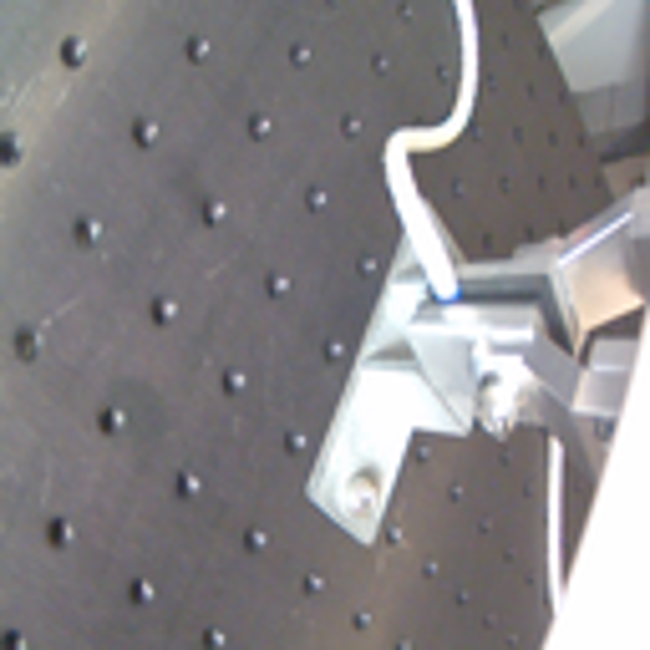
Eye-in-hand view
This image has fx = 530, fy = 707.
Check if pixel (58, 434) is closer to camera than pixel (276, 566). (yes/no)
yes
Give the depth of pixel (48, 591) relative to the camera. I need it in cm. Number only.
11.3
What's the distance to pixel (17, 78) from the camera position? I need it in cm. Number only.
11.1
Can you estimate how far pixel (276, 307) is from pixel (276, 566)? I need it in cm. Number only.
5.8
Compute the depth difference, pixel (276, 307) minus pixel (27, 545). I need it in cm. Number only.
4.3
